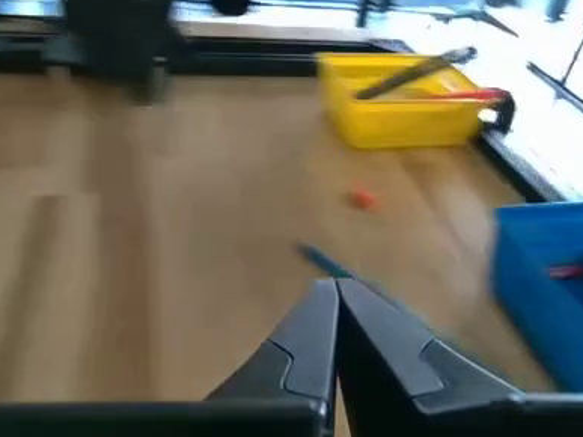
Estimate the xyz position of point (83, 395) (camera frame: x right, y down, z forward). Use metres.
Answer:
(-0.106, 0.090, 0.248)

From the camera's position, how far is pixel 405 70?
51.6cm

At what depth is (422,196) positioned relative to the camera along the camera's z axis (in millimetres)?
419

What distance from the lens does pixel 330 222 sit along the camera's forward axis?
37.9cm

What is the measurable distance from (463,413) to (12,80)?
1.843 feet

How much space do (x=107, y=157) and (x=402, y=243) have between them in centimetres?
25.3

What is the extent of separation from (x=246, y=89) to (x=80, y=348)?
0.35 m

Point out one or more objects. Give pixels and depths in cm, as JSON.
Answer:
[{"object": "tiny orange-red eraser", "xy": [362, 201], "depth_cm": 39.8}]

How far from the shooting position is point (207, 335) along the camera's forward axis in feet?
0.94

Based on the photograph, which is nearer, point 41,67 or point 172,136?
point 172,136

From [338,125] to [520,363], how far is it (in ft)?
0.90

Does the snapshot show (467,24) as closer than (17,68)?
No

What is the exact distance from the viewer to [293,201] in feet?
1.29

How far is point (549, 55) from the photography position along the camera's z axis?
3.27 meters

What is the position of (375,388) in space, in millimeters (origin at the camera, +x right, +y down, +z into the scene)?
(13, 25, 73)

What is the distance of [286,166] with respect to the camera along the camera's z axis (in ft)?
1.41

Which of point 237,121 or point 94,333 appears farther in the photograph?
point 237,121

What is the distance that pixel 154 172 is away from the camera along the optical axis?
40.3 centimetres
